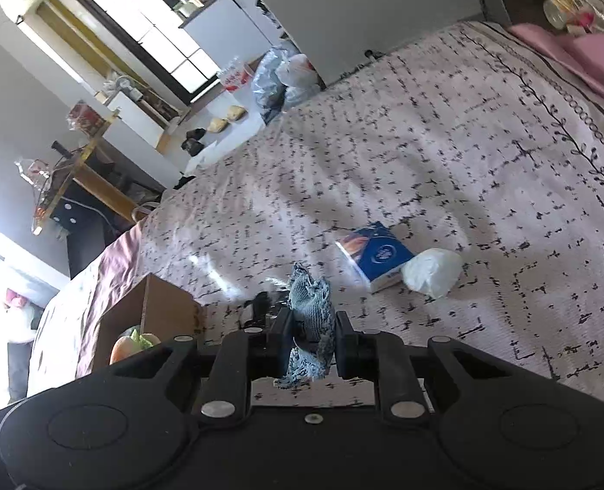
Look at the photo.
> Which of these is closer to the viewer: the white wad at (432, 272) or the frayed blue-grey cloth at (311, 313)?
the frayed blue-grey cloth
> For pixel (537, 354) and the blue carton at (376, 255), whose distance to the camera is larger?
the blue carton at (376, 255)
> For this image, determine the depth of pixel (355, 301). Give it in cm. Roughly is fine.
approx. 29 cm
> How far off is the blue carton at (376, 255) from the white wad at (432, 272) in cm? Roughly is fine.
approx. 6 cm
